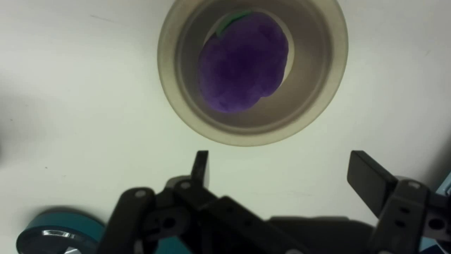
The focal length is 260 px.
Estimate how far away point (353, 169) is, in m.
0.15
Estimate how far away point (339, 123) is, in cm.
29.1
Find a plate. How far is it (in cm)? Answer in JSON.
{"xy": [246, 139], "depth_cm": 25.1}
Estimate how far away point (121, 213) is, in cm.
9.7
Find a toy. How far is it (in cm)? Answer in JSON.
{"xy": [243, 64], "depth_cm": 19.7}
